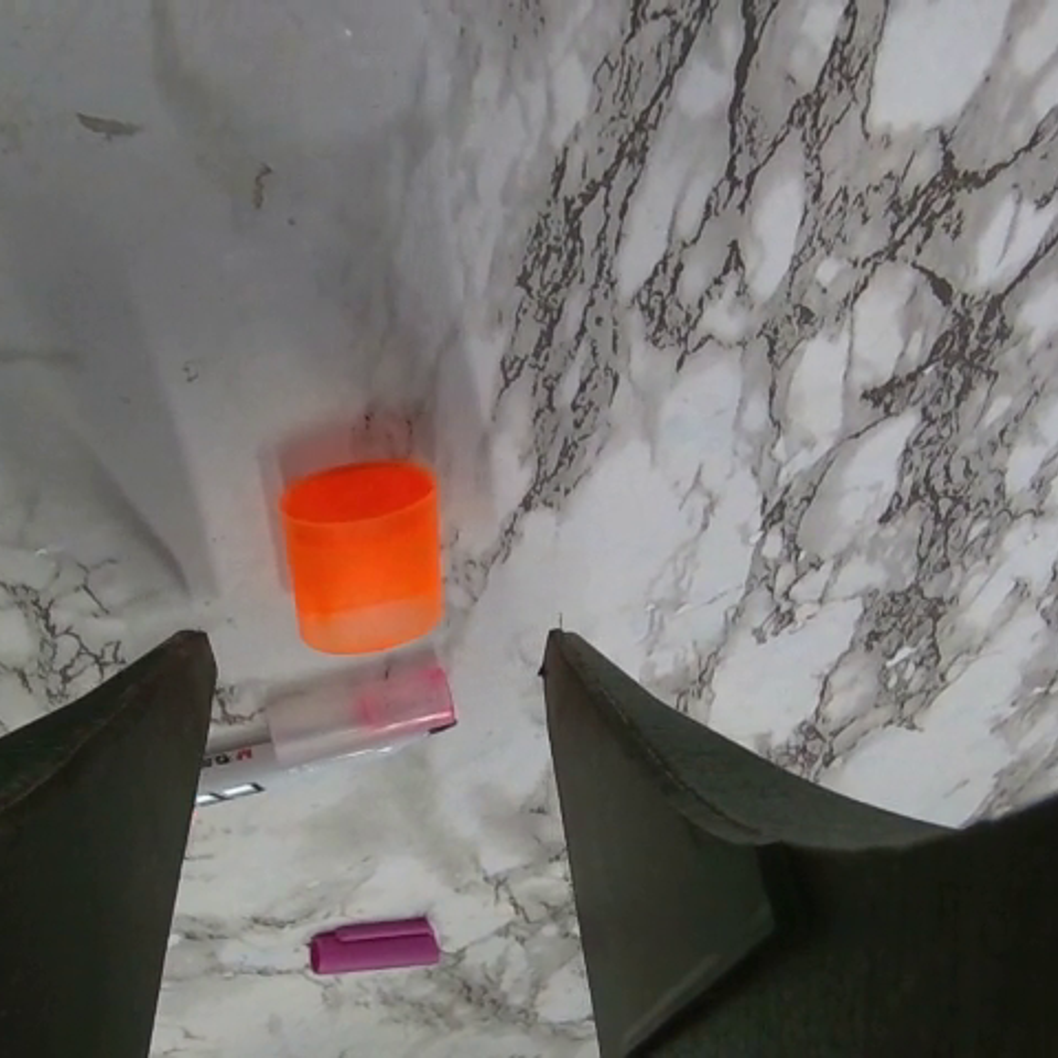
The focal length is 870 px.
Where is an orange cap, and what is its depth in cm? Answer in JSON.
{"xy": [358, 523], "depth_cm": 13.8}
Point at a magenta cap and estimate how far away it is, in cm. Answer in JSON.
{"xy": [373, 946], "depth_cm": 26.8}
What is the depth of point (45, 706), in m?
0.166
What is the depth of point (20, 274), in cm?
11.2
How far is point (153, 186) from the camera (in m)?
0.109
